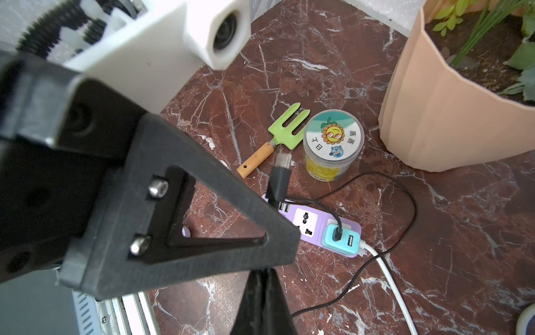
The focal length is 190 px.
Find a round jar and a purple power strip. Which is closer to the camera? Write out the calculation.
Round jar: at (333, 138), depth ≈ 27.1 cm
Purple power strip: at (298, 213), depth ≈ 30.2 cm
Depths: 27.1 < 30.2
Closer to the camera: round jar
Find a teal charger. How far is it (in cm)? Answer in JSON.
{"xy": [346, 246], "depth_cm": 23.4}
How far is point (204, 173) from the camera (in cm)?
7.6
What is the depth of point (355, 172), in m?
0.336
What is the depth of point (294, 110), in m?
0.394
